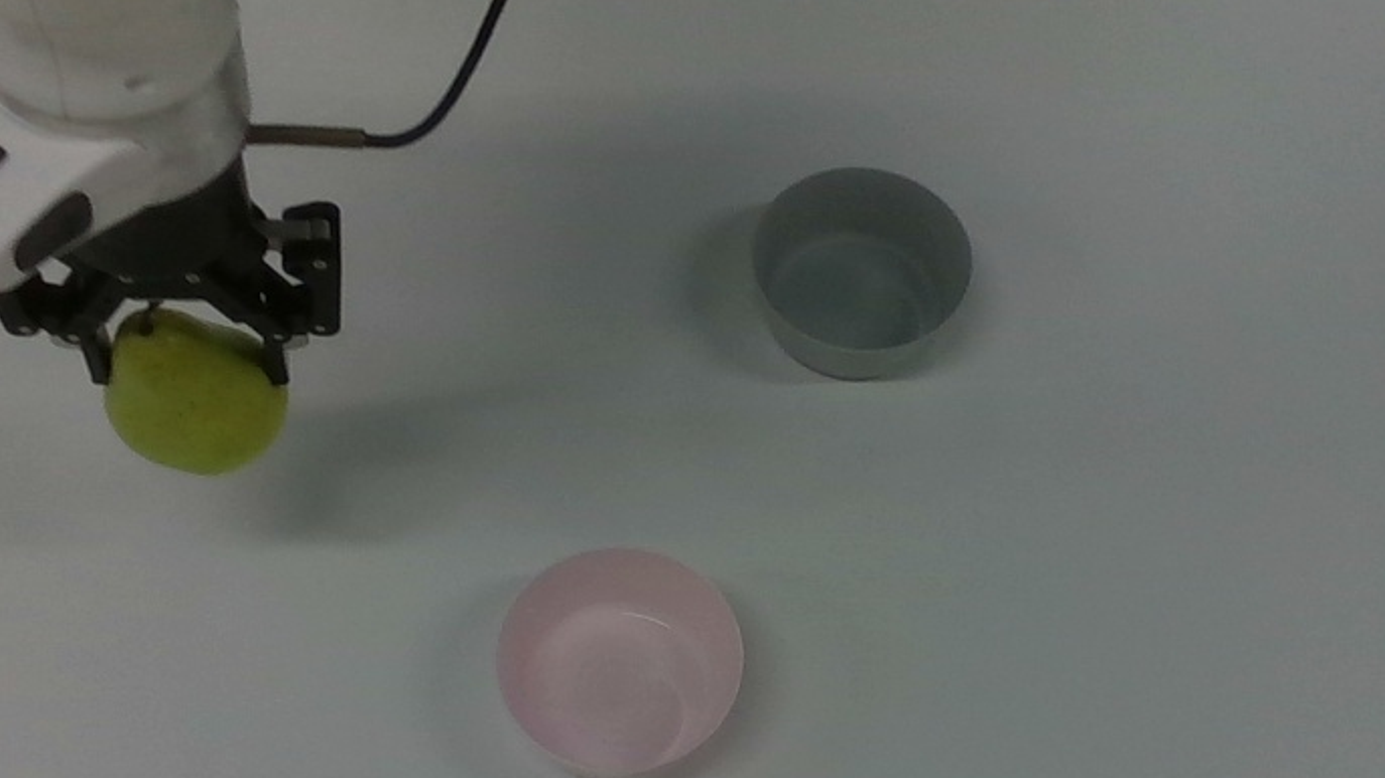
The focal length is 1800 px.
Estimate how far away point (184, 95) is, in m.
0.591
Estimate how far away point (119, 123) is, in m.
0.588
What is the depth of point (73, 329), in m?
0.748
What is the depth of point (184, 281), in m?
0.711
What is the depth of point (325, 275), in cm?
72.8
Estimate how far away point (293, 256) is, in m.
0.727
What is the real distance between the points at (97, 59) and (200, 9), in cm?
3.7
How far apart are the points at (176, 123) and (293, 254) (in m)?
0.127
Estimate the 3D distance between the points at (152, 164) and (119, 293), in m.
0.118
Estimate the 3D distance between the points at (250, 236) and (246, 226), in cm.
0.6
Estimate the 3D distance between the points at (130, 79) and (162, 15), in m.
0.026
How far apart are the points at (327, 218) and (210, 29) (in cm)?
14.2
